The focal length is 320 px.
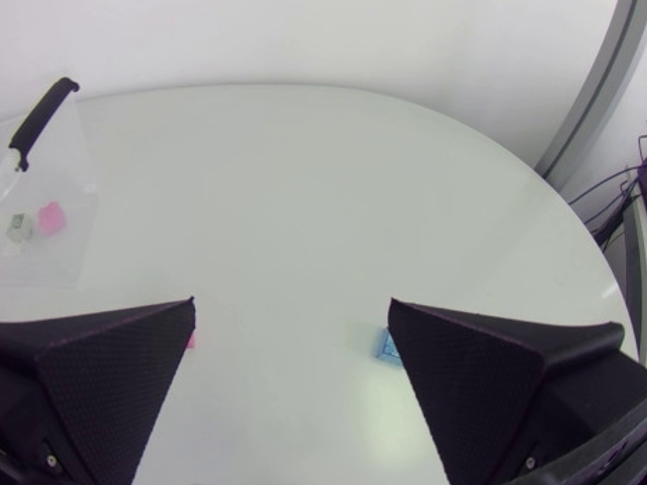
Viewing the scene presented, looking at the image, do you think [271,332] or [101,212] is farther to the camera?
[101,212]

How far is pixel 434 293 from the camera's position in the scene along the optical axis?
12.87 inches

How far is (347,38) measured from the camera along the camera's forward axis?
0.484 metres

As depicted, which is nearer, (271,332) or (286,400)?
(286,400)

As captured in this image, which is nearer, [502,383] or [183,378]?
[502,383]

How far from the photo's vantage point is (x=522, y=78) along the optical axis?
0.561 meters

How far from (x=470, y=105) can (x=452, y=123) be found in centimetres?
15.3

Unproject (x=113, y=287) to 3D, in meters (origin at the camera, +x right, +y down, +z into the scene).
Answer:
(-0.217, 0.051, 0.277)

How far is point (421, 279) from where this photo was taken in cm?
33.6

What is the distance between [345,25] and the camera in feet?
1.519

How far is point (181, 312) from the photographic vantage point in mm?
91

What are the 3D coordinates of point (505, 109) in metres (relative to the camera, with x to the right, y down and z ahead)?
(0.453, -0.315, 0.635)

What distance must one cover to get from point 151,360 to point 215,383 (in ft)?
0.669

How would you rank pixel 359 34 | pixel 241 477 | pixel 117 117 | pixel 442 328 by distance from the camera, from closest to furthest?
pixel 442 328
pixel 241 477
pixel 117 117
pixel 359 34

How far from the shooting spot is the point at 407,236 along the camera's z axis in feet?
1.203

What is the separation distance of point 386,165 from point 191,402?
0.379 m

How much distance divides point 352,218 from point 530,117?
2.153 feet

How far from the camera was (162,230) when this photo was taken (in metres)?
0.325

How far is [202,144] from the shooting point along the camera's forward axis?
0.415m

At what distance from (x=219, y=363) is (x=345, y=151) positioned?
32.5cm

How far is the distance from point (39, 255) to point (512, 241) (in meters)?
0.618

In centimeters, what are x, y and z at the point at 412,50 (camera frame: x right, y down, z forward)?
(17.8, -36.3, 51.2)

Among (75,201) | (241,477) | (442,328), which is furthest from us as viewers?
(75,201)
